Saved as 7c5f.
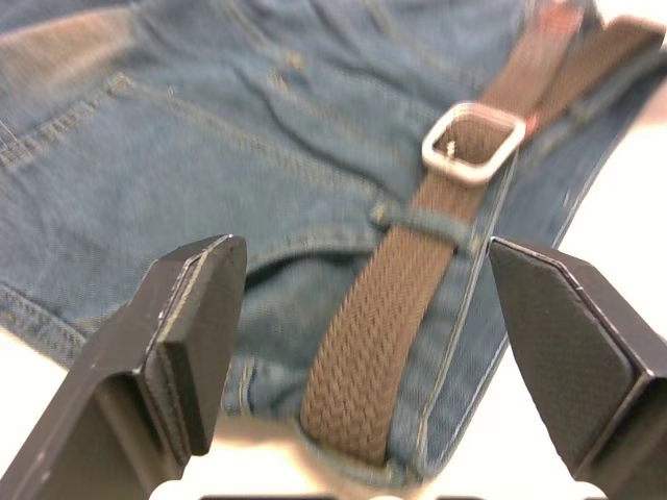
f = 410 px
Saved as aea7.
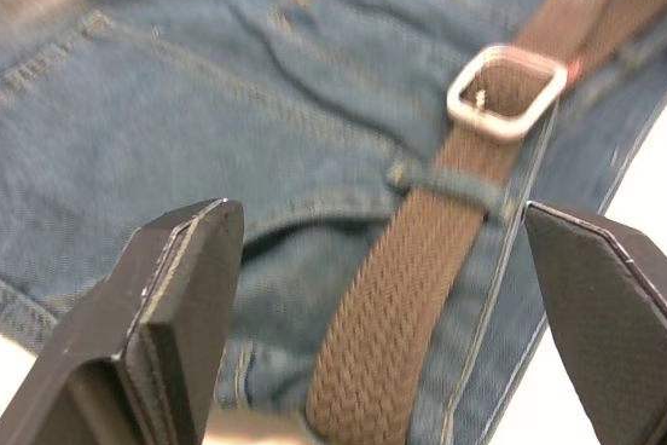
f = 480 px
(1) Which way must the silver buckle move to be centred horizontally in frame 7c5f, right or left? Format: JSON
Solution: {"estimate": "left"}
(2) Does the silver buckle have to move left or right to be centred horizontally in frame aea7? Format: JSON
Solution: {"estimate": "left"}
